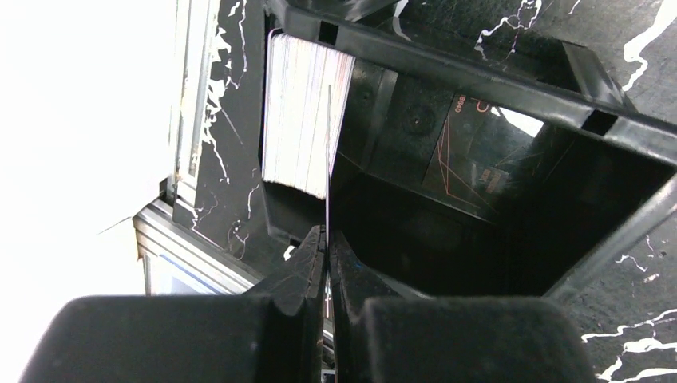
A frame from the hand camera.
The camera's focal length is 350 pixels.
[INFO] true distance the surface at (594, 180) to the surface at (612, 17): 2.8 inches.
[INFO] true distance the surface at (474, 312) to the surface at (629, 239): 4.7 inches.
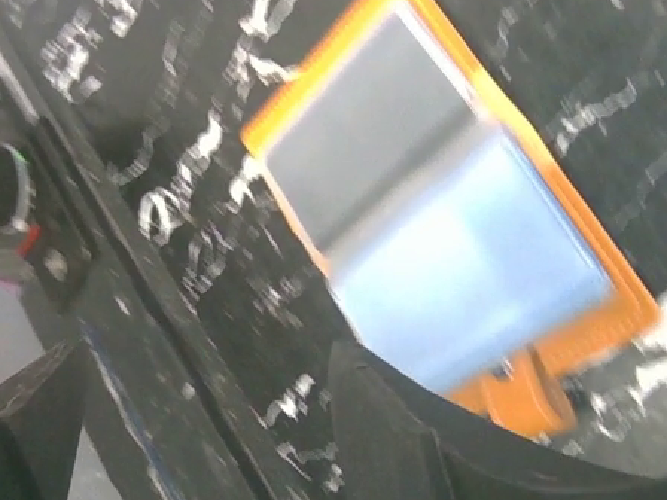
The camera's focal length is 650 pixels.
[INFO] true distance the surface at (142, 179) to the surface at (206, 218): 2.4 inches.
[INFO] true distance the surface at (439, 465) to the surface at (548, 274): 5.9 inches.
